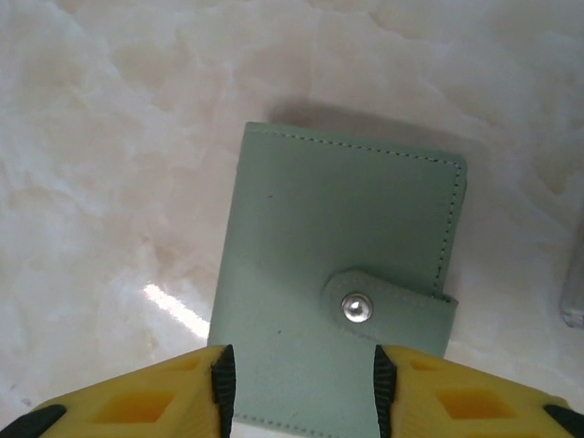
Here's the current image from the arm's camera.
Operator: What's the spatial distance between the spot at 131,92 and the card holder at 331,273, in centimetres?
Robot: Roughly 10.7 cm.
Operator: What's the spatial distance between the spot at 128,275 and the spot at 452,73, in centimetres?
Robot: Roughly 14.6 cm.
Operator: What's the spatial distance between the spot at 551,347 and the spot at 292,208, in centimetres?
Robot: Roughly 10.0 cm.
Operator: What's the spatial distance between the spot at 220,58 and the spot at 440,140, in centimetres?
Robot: Roughly 8.6 cm.
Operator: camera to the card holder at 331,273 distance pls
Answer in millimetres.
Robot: Roughly 127 mm.
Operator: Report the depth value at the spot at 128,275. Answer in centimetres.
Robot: Roughly 16.5 cm.
